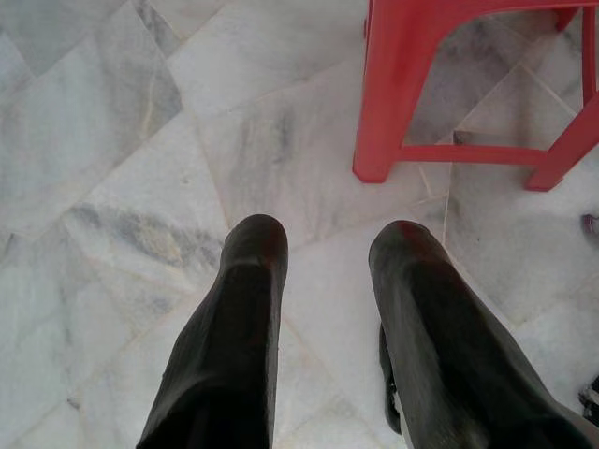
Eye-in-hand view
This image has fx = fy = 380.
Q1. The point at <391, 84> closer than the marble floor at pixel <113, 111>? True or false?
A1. True.

